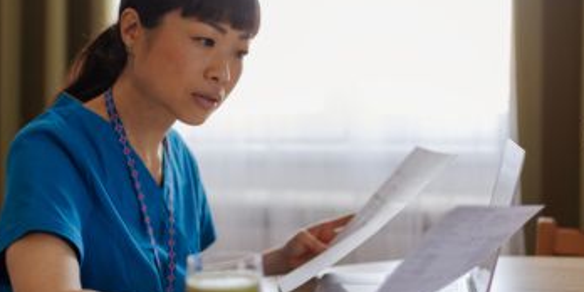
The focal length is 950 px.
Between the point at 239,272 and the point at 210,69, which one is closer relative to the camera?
the point at 239,272

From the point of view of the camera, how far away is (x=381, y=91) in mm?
2830

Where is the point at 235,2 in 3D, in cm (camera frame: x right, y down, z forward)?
(-7, -19, 124)

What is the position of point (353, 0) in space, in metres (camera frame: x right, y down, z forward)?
(0.18, -0.43, 2.84)

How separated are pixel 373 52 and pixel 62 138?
69.8 inches

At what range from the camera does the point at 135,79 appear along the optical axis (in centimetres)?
131

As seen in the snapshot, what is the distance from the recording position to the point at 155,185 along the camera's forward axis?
50.8 inches

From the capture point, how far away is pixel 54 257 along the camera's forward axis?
1002 millimetres

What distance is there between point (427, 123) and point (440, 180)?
17cm

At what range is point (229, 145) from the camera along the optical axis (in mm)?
2968

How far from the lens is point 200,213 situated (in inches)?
61.0

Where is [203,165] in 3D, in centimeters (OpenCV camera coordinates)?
(-28, 6, 299)

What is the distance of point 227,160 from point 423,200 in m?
0.63

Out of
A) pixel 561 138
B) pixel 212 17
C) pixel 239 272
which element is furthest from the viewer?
pixel 561 138

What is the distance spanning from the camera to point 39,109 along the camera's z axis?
3.09m

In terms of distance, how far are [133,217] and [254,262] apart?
1.74 ft

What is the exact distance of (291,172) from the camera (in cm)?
292

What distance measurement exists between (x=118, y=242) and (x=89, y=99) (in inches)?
11.0

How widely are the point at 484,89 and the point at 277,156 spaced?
653mm

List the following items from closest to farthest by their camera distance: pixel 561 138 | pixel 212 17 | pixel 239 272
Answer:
pixel 239 272
pixel 212 17
pixel 561 138

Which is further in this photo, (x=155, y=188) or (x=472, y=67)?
(x=472, y=67)

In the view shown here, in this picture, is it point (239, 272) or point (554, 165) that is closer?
point (239, 272)

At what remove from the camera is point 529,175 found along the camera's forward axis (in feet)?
8.68
